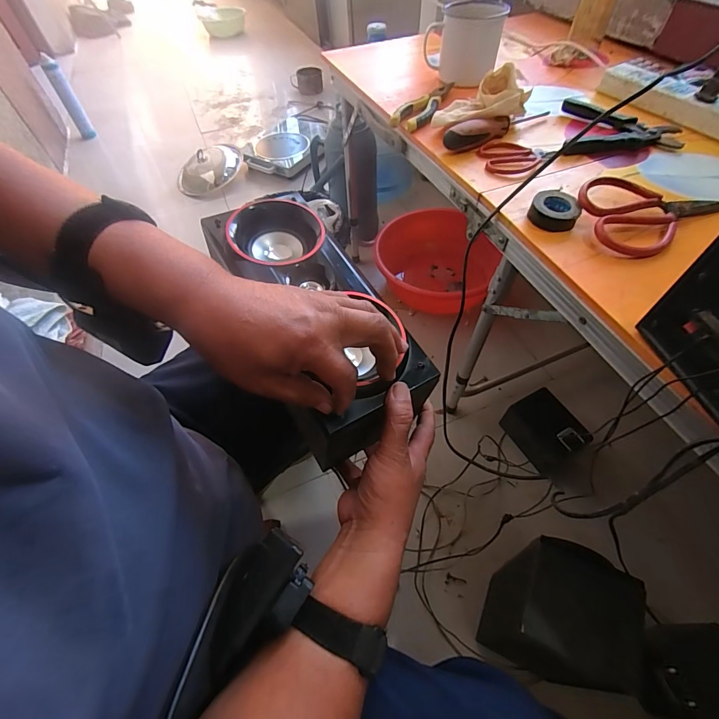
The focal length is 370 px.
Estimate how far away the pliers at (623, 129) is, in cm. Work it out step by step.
Edges: (565, 151), (684, 145)
Real span across the view: about 16.8 cm
Span in pixels = sqrt((684 - 565)^2 + (151 - 145)^2) = 119 px
Distance = focal length * real span / span in pixels = 370 * 16.8 / 119 = 52.2 cm
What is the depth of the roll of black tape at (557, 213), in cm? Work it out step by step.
Edges: (527, 212), (581, 212)
Real span across the view: about 6.2 cm
Span in pixels = 581 - 527 = 54 px
Distance = focal length * real span / span in pixels = 370 * 6.2 / 54 = 42.5 cm
